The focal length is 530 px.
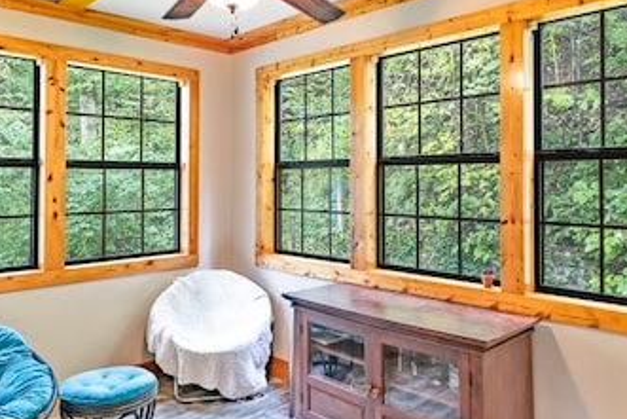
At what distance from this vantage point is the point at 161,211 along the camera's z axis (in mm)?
4347

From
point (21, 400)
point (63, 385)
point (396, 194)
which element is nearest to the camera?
point (21, 400)

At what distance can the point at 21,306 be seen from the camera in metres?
3.53

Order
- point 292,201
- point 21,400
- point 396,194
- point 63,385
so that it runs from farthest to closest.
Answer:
1. point 292,201
2. point 396,194
3. point 63,385
4. point 21,400

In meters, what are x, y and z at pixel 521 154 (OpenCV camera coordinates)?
(1.09, -0.29, 2.73)

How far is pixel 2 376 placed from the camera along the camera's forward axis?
8.64 ft

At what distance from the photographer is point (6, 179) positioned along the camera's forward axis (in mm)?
3570

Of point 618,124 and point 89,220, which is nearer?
point 618,124

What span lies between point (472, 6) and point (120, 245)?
3.03 m

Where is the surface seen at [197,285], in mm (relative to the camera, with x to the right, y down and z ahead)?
(-901, 581, 4215)

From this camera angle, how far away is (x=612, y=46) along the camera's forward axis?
2471 mm

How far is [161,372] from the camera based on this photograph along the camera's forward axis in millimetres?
4129

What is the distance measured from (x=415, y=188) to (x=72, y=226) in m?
2.45

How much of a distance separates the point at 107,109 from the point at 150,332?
169cm

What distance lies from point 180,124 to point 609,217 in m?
3.24

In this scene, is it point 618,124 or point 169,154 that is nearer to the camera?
point 618,124

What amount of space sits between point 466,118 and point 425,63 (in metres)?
0.48

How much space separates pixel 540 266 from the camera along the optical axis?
2757 millimetres

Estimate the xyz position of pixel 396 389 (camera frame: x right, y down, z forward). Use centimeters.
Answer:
(43, 91, 277)

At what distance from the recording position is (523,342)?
105 inches

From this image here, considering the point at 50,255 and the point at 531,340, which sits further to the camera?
the point at 50,255

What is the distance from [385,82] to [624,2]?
150cm

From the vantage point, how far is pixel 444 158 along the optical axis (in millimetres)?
3170
